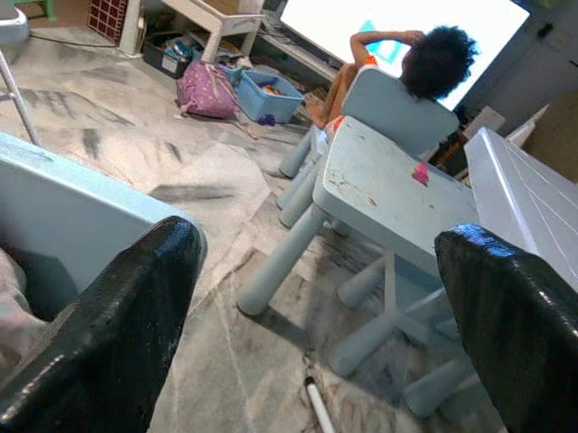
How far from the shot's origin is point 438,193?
1073 mm

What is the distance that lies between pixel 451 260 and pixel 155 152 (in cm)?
140.2

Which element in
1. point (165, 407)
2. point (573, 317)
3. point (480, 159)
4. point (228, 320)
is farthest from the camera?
point (228, 320)

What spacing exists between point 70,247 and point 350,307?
108.6cm

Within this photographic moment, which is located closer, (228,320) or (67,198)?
(67,198)

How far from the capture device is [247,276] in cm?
114.5

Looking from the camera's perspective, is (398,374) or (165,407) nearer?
(165,407)

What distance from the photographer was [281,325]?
1073mm

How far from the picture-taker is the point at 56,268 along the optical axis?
0.283 metres

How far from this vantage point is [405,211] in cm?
89.6

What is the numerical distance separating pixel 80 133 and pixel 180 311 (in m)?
1.404

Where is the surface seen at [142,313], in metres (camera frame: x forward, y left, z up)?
(0.067, 0.027, -0.019)

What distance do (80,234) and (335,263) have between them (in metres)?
1.185

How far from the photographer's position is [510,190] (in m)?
0.416

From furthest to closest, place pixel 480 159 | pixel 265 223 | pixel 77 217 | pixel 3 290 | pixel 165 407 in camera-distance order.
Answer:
pixel 265 223, pixel 165 407, pixel 480 159, pixel 77 217, pixel 3 290

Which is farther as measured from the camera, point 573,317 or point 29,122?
point 29,122

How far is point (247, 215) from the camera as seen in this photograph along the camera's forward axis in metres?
1.348

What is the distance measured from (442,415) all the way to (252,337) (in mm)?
636

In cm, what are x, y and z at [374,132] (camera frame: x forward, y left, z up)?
(120.6, -28.5, 26.9)

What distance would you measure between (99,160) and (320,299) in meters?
0.873

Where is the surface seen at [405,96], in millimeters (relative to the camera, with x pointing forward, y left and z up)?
(1161, -374, 375)

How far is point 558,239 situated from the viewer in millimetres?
357

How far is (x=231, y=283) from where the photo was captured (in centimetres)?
109.9
